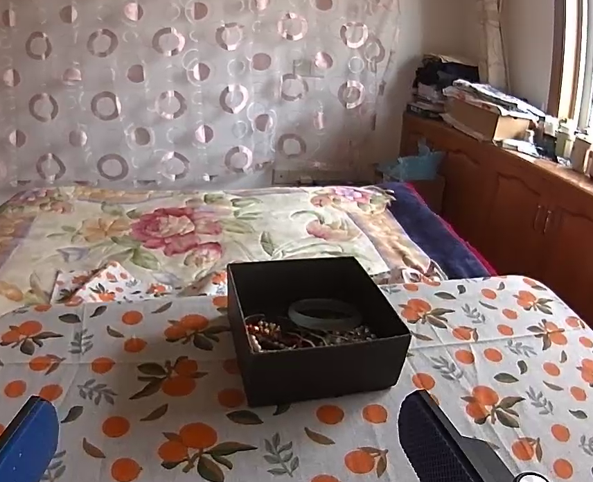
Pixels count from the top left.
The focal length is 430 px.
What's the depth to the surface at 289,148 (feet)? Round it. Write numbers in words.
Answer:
Seven feet.
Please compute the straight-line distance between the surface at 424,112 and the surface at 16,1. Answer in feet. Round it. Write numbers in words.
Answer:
Seven feet.
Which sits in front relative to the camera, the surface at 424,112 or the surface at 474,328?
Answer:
The surface at 474,328.
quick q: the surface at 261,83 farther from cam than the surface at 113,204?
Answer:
Yep.
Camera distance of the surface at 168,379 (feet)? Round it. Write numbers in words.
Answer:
One foot.
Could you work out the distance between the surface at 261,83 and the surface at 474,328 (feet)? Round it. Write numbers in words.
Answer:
Six feet.
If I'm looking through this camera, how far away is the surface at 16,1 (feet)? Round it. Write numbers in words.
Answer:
Five feet.
